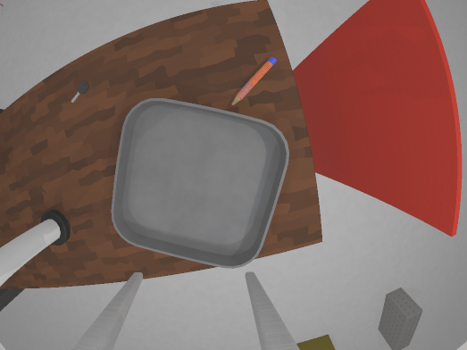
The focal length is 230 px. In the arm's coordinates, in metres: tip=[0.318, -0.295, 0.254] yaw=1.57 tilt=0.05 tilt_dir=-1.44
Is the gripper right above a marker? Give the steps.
Marker: at (253, 80)
Spot straight below the gripper: (211, 192)
Gap right in the picture ~ 0.079 m
Gap up in the picture ~ 0.210 m
Picture right, in the arm's axes = (cos(yaw), sin(yaw)) = (cos(1.57), sin(1.57)) = (0.001, 1.000)
Picture up, in the arm's axes = (-sin(yaw), cos(yaw)) = (-1.000, 0.001)
Move = gap right * picture right + gap up * picture up = 0.079 * (0.001, 1.000) + 0.210 * (-1.000, 0.001) = (-0.210, 0.079) m
New position = tip + move = (0.318, -0.295) + (-0.210, 0.079) = (0.108, -0.216) m
Length of the move = sqrt((-0.210)**2 + 0.079**2) = 0.224 m
Lined up (within 0.02 m)? 0.224 >= 0.02, so no
